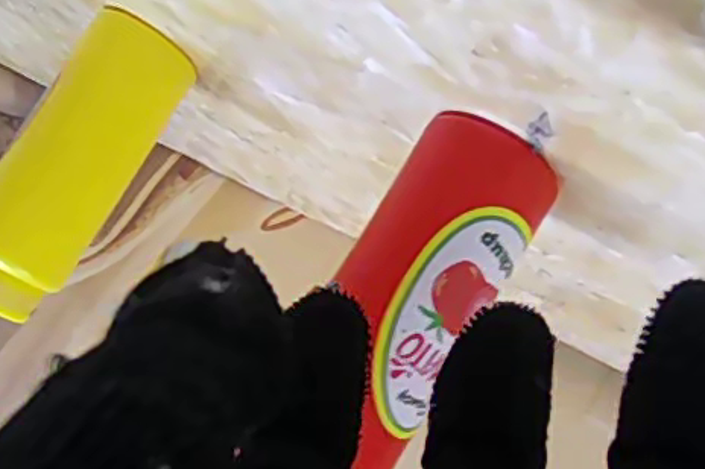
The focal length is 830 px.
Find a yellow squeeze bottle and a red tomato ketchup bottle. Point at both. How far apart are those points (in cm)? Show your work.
Yellow squeeze bottle: pixel (56, 182), depth ≈ 33.3 cm
Red tomato ketchup bottle: pixel (435, 258), depth ≈ 23.7 cm
Offset across the image ≈ 14.9 cm
Depth offset = 33.3 − 23.7 = 9.6 cm
Distance = √(offset across the image² + depth offset²) = √(14.9² + 9.6²) = 17.7 cm
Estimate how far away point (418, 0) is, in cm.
20.0
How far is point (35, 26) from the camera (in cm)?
44.2
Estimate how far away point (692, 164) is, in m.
0.20
